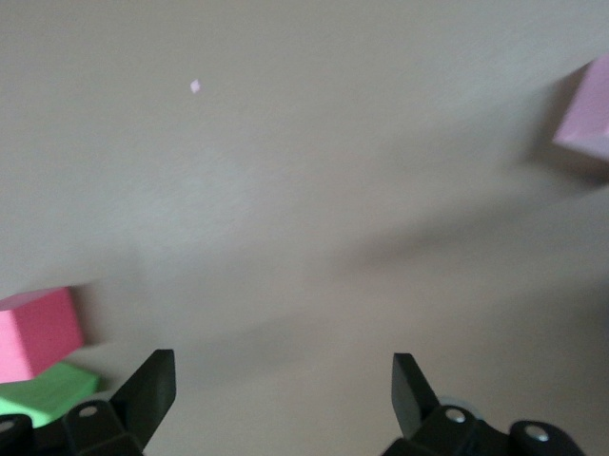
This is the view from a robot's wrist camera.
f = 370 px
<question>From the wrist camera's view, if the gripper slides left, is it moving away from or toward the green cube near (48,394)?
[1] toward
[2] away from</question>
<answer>1</answer>
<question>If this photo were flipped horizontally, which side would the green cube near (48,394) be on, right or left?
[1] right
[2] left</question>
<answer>1</answer>
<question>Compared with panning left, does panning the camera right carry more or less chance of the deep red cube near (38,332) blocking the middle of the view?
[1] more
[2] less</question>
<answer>2</answer>
